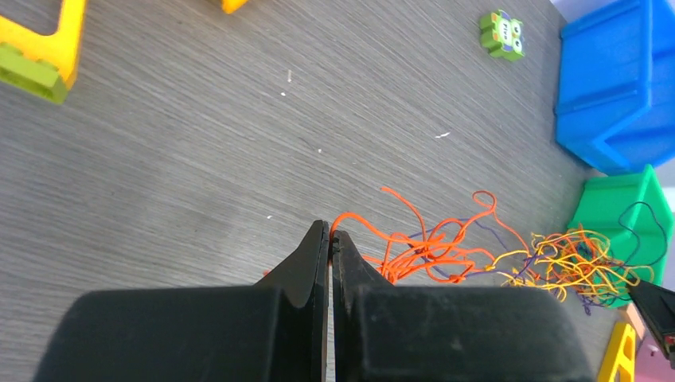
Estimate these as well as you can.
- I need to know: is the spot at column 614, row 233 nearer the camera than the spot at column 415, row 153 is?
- no
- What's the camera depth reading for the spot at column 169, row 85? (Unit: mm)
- around 240 mm
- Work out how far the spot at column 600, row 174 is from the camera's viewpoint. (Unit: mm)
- around 584 mm
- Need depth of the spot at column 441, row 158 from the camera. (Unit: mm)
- around 379 mm
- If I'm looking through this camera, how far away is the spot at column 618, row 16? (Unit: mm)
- around 481 mm
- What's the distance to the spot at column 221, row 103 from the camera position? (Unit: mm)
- around 258 mm
